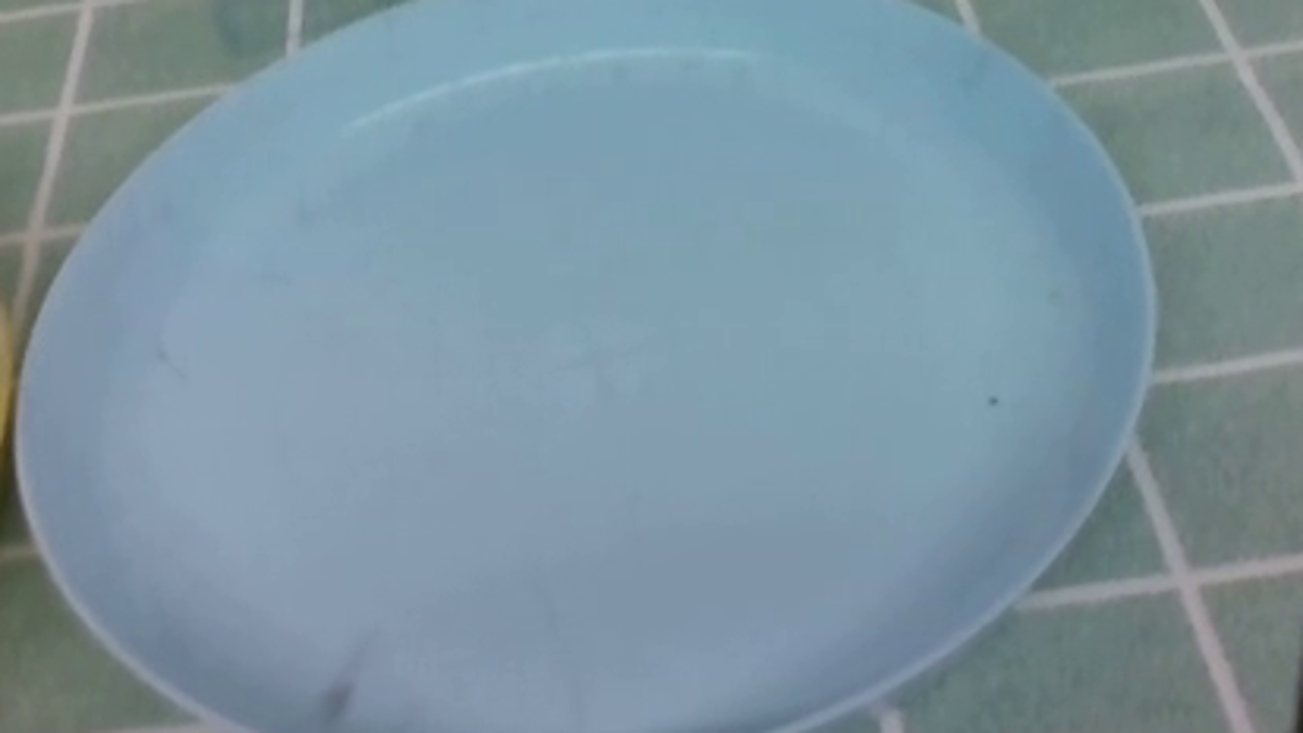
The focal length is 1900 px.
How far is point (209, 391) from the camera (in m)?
0.337
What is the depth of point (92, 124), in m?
0.394
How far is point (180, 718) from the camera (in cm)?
29.1
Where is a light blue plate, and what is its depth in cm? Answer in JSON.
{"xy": [612, 360], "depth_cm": 33.5}
